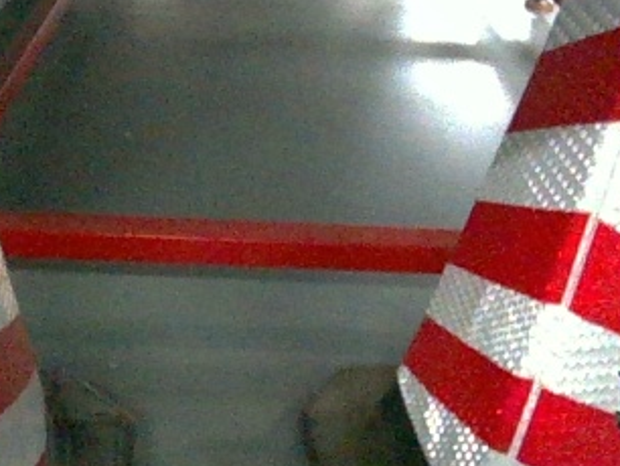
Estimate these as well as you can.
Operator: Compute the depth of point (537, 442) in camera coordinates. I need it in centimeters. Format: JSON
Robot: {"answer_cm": 61.0}
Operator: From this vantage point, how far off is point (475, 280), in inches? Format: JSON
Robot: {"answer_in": 26.0}
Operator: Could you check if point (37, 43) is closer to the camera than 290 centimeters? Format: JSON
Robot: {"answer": true}
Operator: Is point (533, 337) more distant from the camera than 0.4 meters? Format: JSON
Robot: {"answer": true}
